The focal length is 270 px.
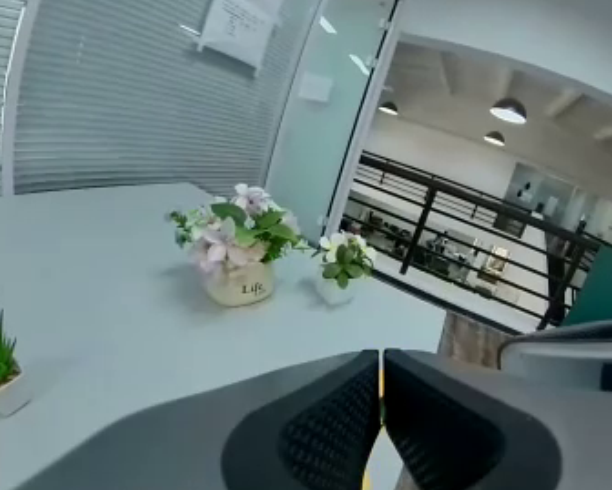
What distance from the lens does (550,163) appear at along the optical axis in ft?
9.481

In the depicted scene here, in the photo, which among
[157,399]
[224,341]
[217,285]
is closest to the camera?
[157,399]

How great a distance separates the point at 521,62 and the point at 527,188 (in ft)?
8.190

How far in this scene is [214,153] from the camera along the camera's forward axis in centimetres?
111.4

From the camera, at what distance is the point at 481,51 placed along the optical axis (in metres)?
1.527

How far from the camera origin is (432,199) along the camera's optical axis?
6.759 ft

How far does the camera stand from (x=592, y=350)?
0.266 ft

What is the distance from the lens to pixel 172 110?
0.881 meters

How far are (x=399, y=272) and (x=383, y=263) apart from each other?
0.198 metres

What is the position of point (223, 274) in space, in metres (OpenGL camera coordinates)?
(-0.131, -0.046, -0.444)

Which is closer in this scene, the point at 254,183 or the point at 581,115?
the point at 254,183

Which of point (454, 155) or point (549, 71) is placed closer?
point (549, 71)

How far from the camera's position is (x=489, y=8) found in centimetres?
137.4

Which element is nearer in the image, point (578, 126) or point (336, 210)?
point (336, 210)

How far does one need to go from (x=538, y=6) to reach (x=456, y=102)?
2.370 meters

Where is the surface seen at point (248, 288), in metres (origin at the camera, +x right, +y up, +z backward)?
(-0.099, -0.075, -0.485)

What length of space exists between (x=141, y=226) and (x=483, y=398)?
2.460 feet

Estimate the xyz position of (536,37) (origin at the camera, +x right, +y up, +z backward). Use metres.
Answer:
(1.638, 1.579, -1.245)

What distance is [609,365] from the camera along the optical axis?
0.070m

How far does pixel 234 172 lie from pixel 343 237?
0.890 meters

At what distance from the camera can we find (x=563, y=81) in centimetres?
127.1

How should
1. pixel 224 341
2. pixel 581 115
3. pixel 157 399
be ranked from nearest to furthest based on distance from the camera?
pixel 157 399 → pixel 224 341 → pixel 581 115

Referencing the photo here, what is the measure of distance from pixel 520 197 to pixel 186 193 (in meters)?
4.248
